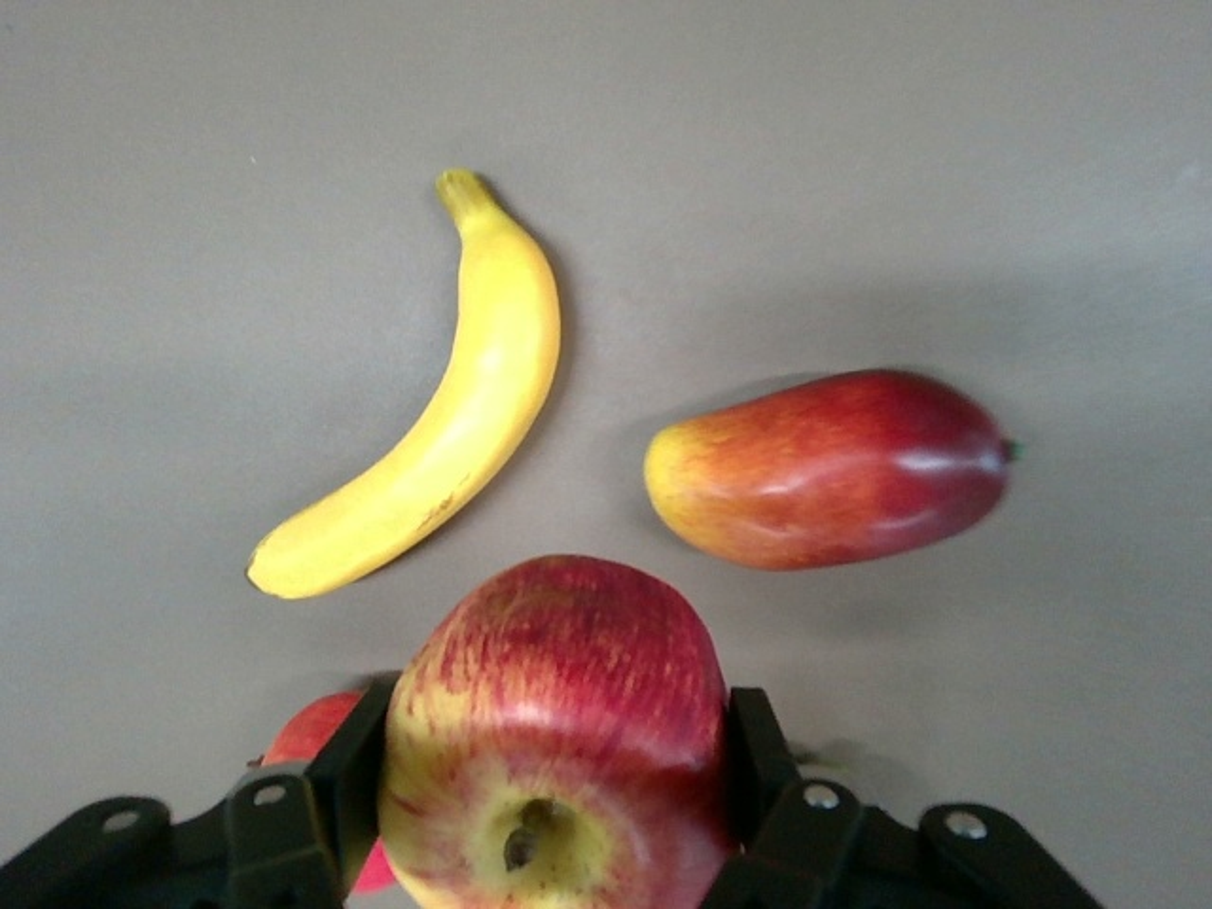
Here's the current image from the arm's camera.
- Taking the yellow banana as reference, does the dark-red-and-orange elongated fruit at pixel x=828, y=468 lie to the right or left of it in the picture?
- right
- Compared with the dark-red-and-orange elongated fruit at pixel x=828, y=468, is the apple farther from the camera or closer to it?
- closer
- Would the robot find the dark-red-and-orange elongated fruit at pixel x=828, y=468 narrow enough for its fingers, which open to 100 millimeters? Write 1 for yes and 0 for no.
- 1
